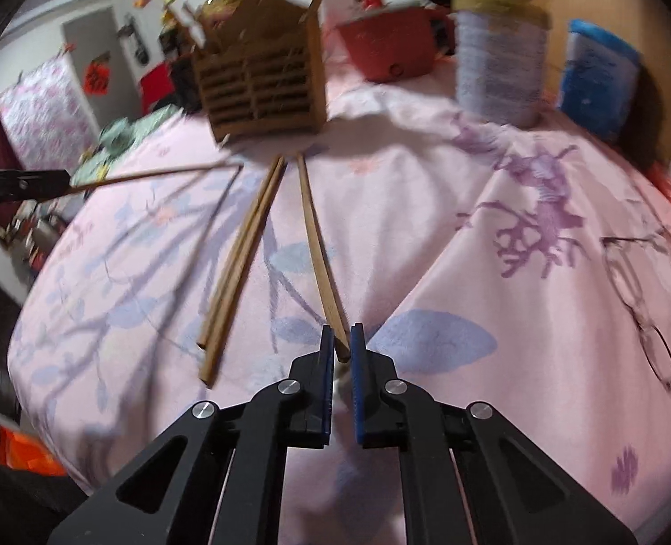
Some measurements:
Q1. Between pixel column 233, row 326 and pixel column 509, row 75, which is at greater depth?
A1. pixel column 509, row 75

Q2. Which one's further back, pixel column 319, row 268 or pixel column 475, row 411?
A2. pixel column 319, row 268

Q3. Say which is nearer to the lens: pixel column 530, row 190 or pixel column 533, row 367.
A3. pixel column 533, row 367

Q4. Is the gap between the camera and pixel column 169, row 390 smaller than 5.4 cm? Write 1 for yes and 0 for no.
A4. 0

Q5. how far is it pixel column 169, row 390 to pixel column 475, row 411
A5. 15.4 cm

